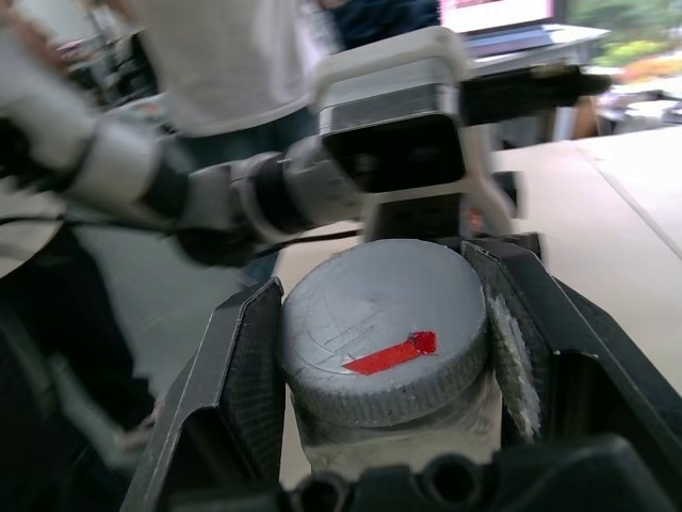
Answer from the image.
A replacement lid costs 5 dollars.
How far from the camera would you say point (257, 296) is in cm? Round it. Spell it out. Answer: nine centimetres
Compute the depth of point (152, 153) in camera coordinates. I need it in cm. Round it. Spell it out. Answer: twenty-eight centimetres
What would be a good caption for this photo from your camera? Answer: A robot gripper holds a lidded jar in front of another robot arm.
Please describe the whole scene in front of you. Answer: My black gripper jaws are on either side of a container with a scratched grey lid that has a red mark on it. Behind it is another white and black robot arm beside a pale table. The blurry background shows people, a screen and some greenery.
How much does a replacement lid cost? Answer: 5 dollars
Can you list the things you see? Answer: I see a jar with a grey lid between black gripper jaws, a white robot arm, pale tabletops, a screen, people in the background and some greenery.
